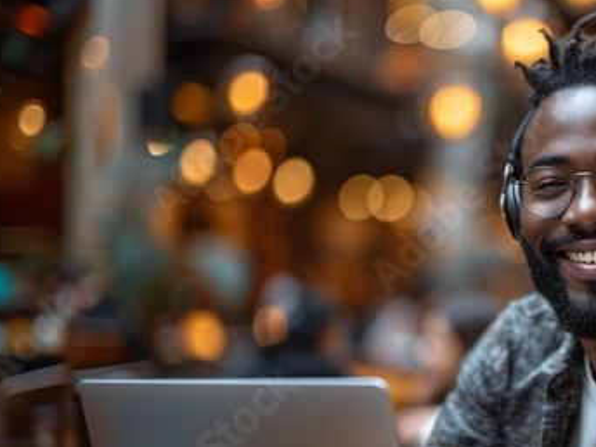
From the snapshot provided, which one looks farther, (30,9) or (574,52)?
(30,9)

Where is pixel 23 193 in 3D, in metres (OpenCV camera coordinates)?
(-1.83, -0.20, 9.50)

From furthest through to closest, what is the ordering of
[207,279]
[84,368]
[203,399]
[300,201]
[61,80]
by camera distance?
1. [300,201]
2. [207,279]
3. [61,80]
4. [84,368]
5. [203,399]

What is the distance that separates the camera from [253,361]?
698cm

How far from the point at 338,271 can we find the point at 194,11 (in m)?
6.05

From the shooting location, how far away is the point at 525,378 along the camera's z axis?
6.80 feet

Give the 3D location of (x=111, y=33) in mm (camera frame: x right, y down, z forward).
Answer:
(-1477, -1506, 11333)

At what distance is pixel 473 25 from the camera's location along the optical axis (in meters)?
11.1

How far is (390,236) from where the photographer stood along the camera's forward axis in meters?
18.6

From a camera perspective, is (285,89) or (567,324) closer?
(567,324)

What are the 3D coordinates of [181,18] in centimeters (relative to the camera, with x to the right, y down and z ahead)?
(-103, -182, 1262)

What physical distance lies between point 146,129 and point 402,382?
3.99m

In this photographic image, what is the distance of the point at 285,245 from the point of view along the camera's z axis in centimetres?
1690

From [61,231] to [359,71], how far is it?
543cm

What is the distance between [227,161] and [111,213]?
3.95m

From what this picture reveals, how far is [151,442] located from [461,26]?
10.3 metres

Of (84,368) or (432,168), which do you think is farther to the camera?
(432,168)

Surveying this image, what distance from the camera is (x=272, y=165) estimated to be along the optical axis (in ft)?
48.9

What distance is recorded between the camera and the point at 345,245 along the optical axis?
1793cm

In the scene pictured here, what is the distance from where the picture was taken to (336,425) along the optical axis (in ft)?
4.23

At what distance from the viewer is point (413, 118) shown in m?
16.0

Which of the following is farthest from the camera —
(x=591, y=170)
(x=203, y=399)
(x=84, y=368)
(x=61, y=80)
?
(x=61, y=80)

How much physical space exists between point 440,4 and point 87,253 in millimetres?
4635
